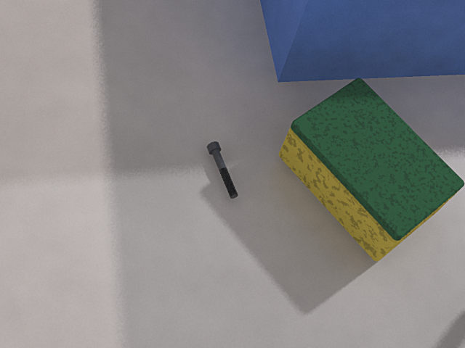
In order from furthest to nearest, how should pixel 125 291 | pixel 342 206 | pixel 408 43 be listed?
pixel 408 43 > pixel 342 206 > pixel 125 291

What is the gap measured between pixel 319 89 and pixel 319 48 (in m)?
0.037

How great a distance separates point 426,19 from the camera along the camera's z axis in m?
0.406

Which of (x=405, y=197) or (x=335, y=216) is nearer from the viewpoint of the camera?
(x=405, y=197)

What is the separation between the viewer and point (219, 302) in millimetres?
368

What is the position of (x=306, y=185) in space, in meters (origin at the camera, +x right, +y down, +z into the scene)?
(0.044, 0.007, 0.407)

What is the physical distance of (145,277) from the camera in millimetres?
369

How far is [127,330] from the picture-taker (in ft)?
1.161

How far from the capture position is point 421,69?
1.493 feet

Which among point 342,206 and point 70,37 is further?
point 70,37

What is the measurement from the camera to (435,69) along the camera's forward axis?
459 mm

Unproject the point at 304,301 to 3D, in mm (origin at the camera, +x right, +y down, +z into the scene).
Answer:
(40, 71, 376)

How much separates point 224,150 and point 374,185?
9.5cm

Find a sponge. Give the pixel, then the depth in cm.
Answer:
[368, 167], 37.6 cm

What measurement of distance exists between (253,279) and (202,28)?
0.580ft

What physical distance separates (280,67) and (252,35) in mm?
39

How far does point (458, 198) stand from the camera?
0.422m

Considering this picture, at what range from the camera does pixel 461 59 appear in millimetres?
451
